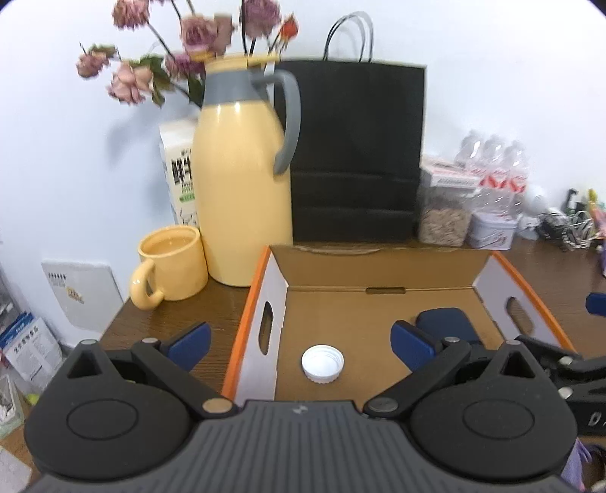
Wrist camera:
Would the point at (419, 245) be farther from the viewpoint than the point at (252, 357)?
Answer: Yes.
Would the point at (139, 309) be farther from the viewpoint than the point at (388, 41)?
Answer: No.
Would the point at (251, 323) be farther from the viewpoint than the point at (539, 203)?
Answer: No.
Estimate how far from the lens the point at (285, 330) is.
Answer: Roughly 32.7 centimetres from the viewpoint.
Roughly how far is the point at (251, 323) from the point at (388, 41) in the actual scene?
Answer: It comes to 56.1 centimetres.
